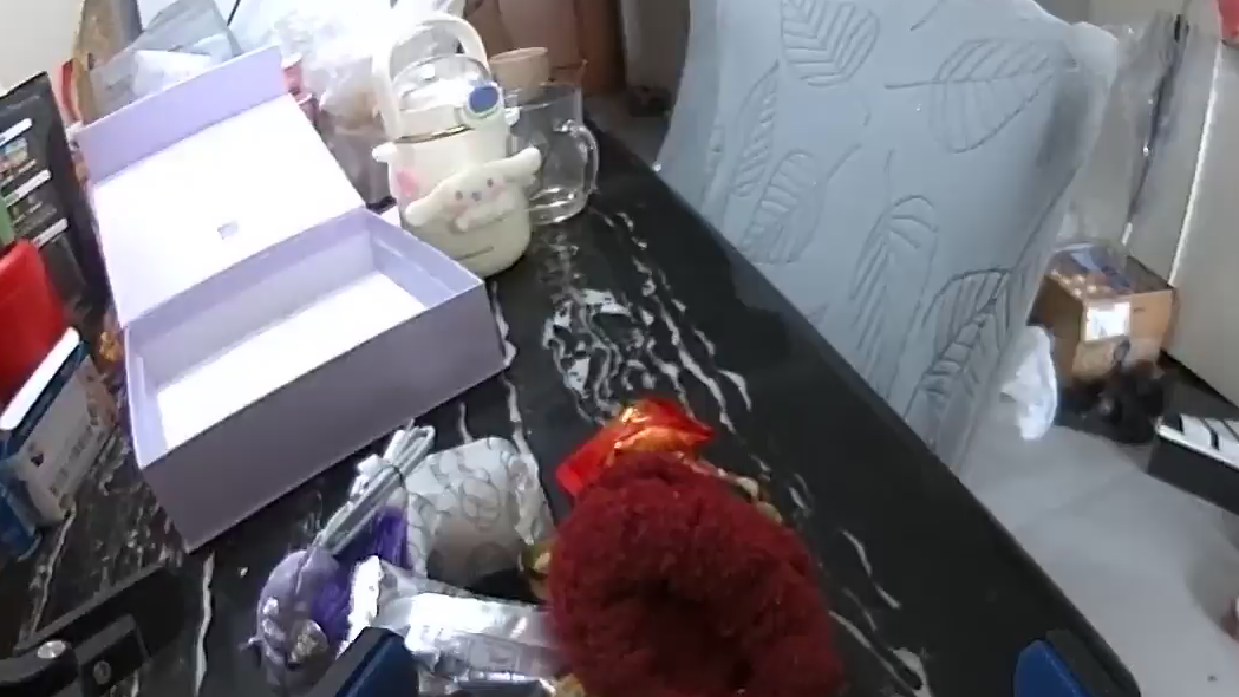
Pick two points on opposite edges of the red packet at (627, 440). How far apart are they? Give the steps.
True span ≈ 6.5 cm
Edges: (558, 466), (692, 417)
Span in the image = √((692 − 558)² + (466 − 417)²) = 143 px
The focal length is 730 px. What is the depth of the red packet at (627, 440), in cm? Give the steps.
Distance = focal length × true span ÷ span in the image = 730 × 6.5 ÷ 143 = 33.2 cm
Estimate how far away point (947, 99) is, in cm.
44.8
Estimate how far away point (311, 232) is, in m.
0.490
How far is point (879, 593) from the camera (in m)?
0.282
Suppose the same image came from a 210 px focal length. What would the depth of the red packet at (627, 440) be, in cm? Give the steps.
Distance = focal length × true span ÷ span in the image = 210 × 6.5 ÷ 143 = 9.5 cm
